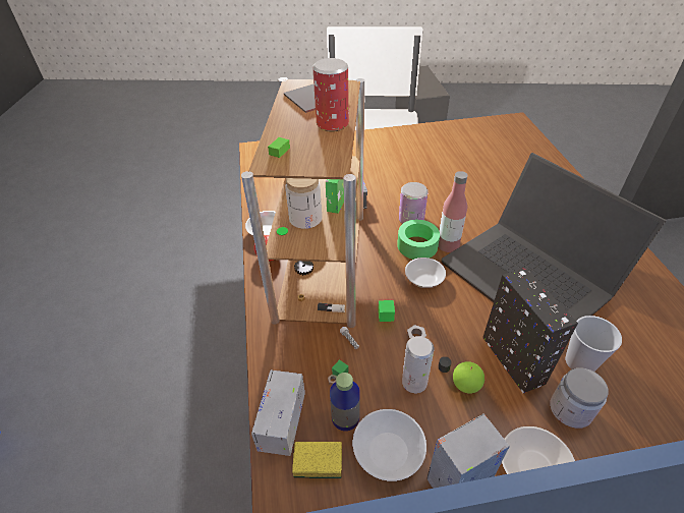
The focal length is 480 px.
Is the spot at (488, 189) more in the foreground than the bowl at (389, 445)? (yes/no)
no
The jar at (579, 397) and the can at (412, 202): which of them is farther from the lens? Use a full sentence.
Between the jar at (579, 397) and the can at (412, 202), the more distant from the lens is the can.
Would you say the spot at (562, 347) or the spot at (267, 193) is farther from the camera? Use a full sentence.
For the spot at (562, 347) versus the spot at (267, 193), the deeper object is the spot at (267, 193).
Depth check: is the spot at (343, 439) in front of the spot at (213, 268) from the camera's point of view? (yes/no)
yes
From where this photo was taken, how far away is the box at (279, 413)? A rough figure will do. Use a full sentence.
The distance from the camera to the box at (279, 413) is 0.9 m.
